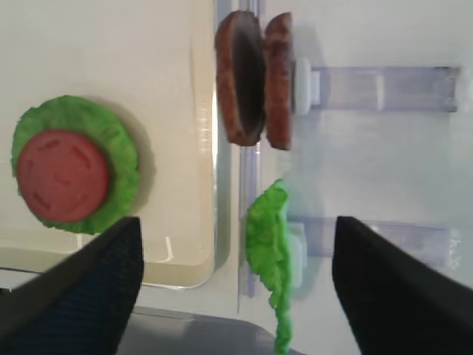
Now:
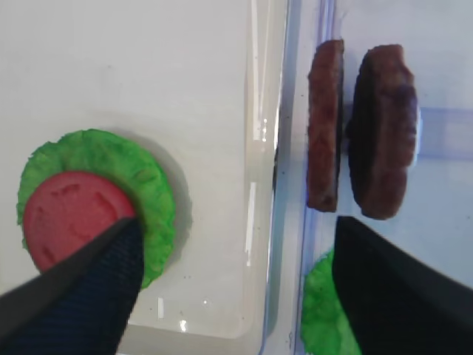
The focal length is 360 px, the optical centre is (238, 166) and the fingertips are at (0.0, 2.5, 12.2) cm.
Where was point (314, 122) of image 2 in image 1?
[218, 72]
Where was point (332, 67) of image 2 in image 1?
[229, 29]
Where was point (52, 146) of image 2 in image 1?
[35, 110]
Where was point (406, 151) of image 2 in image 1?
[283, 89]
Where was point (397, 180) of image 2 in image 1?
[280, 113]
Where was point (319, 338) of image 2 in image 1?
[262, 259]
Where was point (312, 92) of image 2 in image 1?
[216, 49]
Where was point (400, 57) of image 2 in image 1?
[283, 21]
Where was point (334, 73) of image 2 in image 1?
[230, 33]
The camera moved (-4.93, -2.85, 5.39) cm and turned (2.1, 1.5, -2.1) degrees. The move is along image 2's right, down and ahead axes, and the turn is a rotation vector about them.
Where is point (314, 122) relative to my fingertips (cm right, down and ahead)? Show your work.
Same point in image 1: (218, 72)
Lens distortion: small
With the camera's turn undone = (218, 72) rotated by (-2.1, -1.5, 2.1) degrees = (212, 85)
Disparity in x = 212 - 314 = -102 px
Pixels from centre = 212 - 238 = -26 px
Depth = (focal length · move right - pixels from centre · move ahead) / disparity = (360 · (-4.93) - (-26) · 5.39) / (-102) = (-1774.8 - (-140.14)) / (-102) = -1634.66 / (-102) = 16.0 cm
Right of the camera = (x - centre x) · depth / focal length = (314 - 238) · 16.0 / 360 = 3.4 cm
Down from the camera = (y - centre y) · depth / focal length = (122 - 166) · 16.0 / 360 = -2.0 cm
Offset = (right, down, depth) - fingertips = (3.4, -2.0, 16.0) - (0.0, 2.5, 12.2) = (3.4, -4.5, 3.8) cm
Between the fingers? no
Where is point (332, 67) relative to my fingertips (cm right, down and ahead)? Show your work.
Same point in image 1: (229, 29)
Lens distortion: small
With the camera's turn undone = (229, 29) rotated by (-2.1, -1.5, 2.1) degrees = (224, 43)
Disparity in x = 224 - 332 = -108 px
Pixels from centre = 224 - 238 = -14 px
Depth = (focal length · move right - pixels from centre · move ahead) / disparity = (360 · (-4.93) - (-14) · 5.39) / (-108) = (-1774.8 - (-75.46)) / (-108) = -1699.34 / (-108) = 15.7 cm
Right of the camera = (x - centre x) · depth / focal length = (332 - 238) · 15.7 / 360 = 4.1 cm
Down from the camera = (y - centre y) · depth / focal length = (67 - 166) · 15.7 / 360 = -4.3 cm
Offset = (right, down, depth) - fingertips = (4.1, -4.3, 15.7) - (0.0, 2.5, 12.2) = (4.1, -6.8, 3.5) cm
Between the fingers? no
